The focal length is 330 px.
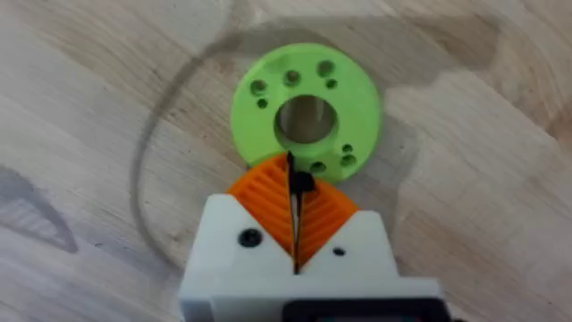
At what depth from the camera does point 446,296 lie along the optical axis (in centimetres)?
25.4

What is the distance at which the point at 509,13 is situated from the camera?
19.4 centimetres

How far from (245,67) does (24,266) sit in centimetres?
22.4

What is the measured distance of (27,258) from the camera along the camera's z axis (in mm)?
243

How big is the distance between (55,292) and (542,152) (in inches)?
14.50

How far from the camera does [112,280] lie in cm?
24.9

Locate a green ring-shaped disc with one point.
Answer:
(304, 113)

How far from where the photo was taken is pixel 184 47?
199 mm

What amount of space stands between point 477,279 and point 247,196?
20.0cm

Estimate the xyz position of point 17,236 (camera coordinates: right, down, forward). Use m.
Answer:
(-0.198, 0.058, 0.237)

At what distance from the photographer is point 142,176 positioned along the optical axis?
22.4 cm

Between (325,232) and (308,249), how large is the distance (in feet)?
0.04

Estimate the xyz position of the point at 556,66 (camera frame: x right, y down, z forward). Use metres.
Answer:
(0.166, -0.056, 0.203)

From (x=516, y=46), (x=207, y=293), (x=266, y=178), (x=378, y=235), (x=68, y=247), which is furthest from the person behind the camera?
(x=68, y=247)

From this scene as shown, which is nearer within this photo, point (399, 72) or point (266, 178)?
point (266, 178)

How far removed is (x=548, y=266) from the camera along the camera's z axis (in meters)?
0.25

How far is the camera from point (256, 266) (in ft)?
0.41

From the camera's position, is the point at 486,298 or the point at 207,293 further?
the point at 486,298

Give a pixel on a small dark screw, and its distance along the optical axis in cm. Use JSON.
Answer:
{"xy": [302, 182], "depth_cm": 17.8}
